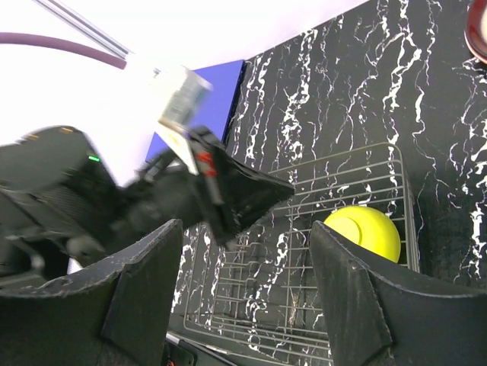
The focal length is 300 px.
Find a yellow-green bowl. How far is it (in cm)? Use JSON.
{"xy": [366, 226], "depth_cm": 36.7}
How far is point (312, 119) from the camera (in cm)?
60.2
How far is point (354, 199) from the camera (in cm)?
47.6
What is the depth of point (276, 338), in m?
0.483
